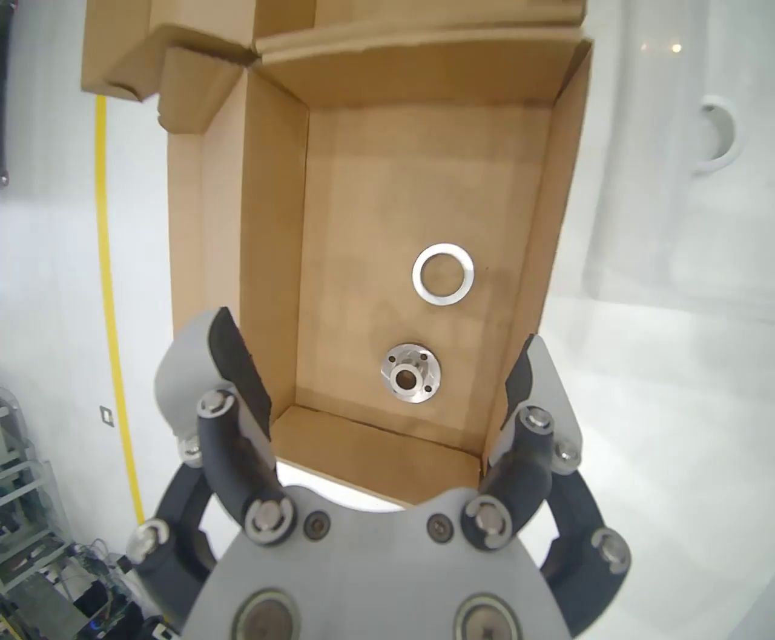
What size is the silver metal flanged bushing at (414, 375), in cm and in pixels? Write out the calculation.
Real size ≈ 5.6 cm
Opposite edges: (390, 351), (433, 394)
Apparent size = √((433 − 390)² + (394 − 351)²) = 61 px
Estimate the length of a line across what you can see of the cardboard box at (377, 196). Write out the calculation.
Real size ≈ 32.5 cm
Opposite edges: (374, 26), (384, 496)
Apparent size = √((384 − 374)² + (496 − 26)²) = 470 px
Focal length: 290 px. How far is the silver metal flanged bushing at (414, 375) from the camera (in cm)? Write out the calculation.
Depth = focal length × real size ÷ apparent size = 290 × 5.6 ÷ 61 = 26.6 cm
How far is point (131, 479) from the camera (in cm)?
179.4
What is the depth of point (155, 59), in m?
0.214
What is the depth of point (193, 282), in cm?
41.2
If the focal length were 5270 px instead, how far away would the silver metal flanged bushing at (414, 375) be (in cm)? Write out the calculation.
Depth = focal length × real size ÷ apparent size = 5270 × 5.6 ÷ 61 = 483.8 cm
